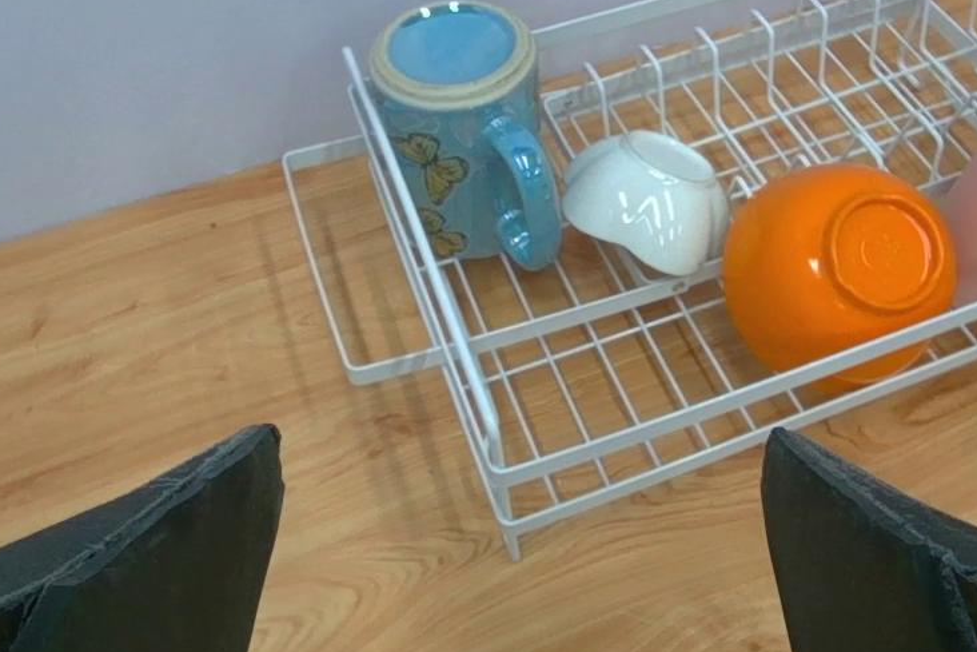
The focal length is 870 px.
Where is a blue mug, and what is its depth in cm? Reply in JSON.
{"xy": [455, 52], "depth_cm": 42.6}
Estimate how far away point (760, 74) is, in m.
0.605
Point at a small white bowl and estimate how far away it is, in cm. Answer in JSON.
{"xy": [646, 195], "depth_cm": 44.1}
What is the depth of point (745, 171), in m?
0.559
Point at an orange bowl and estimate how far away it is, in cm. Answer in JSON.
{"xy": [841, 259], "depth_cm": 39.4}
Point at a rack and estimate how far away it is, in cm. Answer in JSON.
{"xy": [870, 55], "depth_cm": 58.4}
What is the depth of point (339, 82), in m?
0.589
